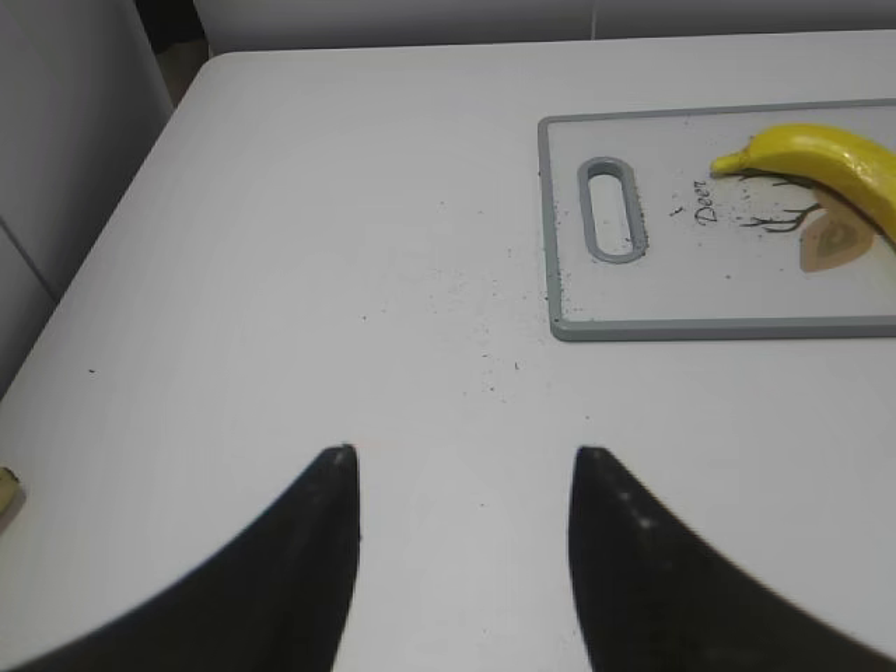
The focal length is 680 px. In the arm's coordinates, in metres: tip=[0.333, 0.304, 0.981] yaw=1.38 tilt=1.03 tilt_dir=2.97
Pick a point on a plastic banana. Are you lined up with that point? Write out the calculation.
Plastic banana: at (835, 157)
Where the gripper would land if lowered vertically: below the image
Offset right in the image ≈ 0.240 m
Offset up in the image ≈ 0.316 m
Image right, in the arm's axes = (cos(yaw), sin(yaw)) = (cos(1.38), sin(1.38)) = (0.190, 0.982)
Image up, in the arm's axes = (-sin(yaw), cos(yaw)) = (-0.982, 0.190)
Move = offset right * image right + offset up * image up = 0.240 * (0.190, 0.982) + 0.316 * (-0.982, 0.190) = (-0.265, 0.296) m
Target = tip + move = (0.333, 0.304) + (-0.265, 0.296) = (0.068, 0.600) m
Distance to move = sqrt((-0.265)^2 + 0.296^2) = 0.397 m
Lined up (within 0.02 m)? 0.397 >= 0.02, so no
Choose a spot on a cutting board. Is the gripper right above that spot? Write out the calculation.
Cutting board: at (664, 252)
Where the gripper would land if lowered vertically: below the image
Offset right in the image ≈ 0.128 m
Offset up in the image ≈ 0.264 m
Image right, in the arm's axes = (cos(yaw), sin(yaw)) = (cos(1.38), sin(1.38)) = (0.190, 0.982)
Image up, in the arm's axes = (-sin(yaw), cos(yaw)) = (-0.982, 0.190)
Move = offset right * image right + offset up * image up = 0.128 * (0.190, 0.982) + 0.264 * (-0.982, 0.190) = (-0.235, 0.176) m
Target = tip + move = (0.333, 0.304) + (-0.235, 0.176) = (0.098, 0.480) m
Distance to move = sqrt((-0.235)^2 + 0.176^2) = 0.294 m
Lined up (within 0.02 m)? 0.294 >= 0.02, so no
